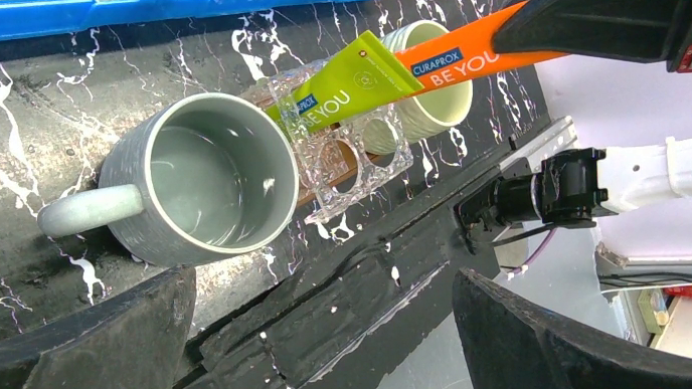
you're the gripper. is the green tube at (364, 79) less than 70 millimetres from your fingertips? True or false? False.
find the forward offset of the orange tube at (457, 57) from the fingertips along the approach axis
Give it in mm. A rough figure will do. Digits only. 153
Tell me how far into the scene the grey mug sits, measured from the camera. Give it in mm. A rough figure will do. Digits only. 308
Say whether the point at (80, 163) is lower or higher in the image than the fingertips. Higher.
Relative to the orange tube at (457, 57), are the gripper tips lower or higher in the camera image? Lower.
